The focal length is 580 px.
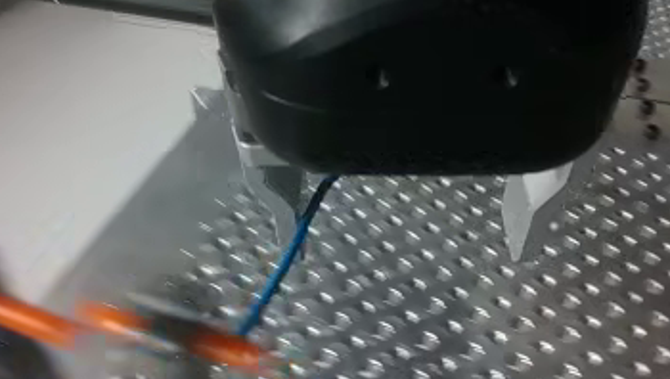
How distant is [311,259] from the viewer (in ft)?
0.95

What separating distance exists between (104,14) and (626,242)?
2039 millimetres

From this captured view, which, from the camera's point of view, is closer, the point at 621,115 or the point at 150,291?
the point at 150,291

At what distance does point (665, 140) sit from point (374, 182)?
0.19 meters

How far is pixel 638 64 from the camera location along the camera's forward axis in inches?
17.14

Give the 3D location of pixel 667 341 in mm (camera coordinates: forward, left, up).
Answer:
(251, -148, -68)

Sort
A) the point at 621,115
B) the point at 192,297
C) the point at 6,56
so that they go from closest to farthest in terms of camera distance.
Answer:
the point at 192,297, the point at 621,115, the point at 6,56

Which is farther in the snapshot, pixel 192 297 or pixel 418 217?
pixel 418 217

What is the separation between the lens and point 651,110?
0.39 metres

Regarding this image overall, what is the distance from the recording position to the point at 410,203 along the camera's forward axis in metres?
0.32

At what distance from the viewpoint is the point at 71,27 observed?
1941mm

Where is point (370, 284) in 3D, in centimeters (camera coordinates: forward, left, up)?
(27.6, -1.7, -4.5)

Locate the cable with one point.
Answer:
[286,263]

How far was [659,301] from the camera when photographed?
0.880 feet

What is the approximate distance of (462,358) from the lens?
24.5 cm

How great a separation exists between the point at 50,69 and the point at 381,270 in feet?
5.69

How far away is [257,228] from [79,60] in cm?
170.1

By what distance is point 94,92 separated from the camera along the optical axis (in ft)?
5.45
